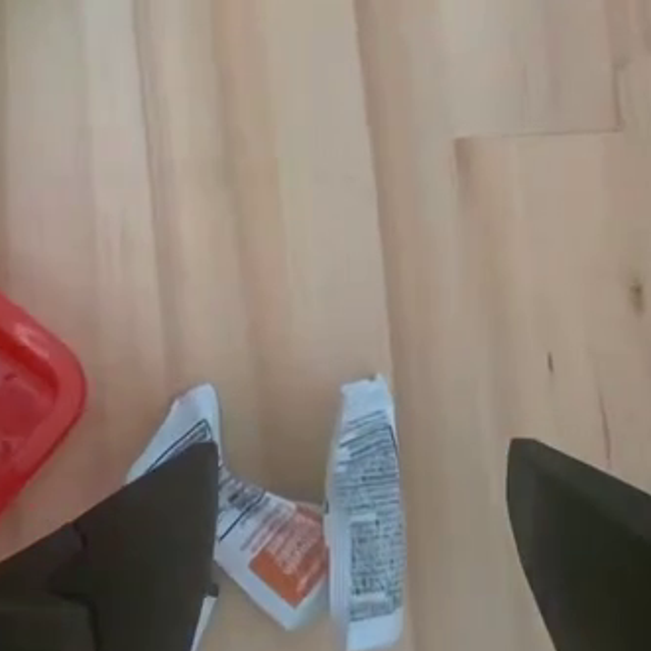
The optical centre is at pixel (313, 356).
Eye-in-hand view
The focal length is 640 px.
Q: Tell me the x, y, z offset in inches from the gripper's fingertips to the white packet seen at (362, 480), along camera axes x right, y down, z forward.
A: (0.1, 0.4, 1.6)
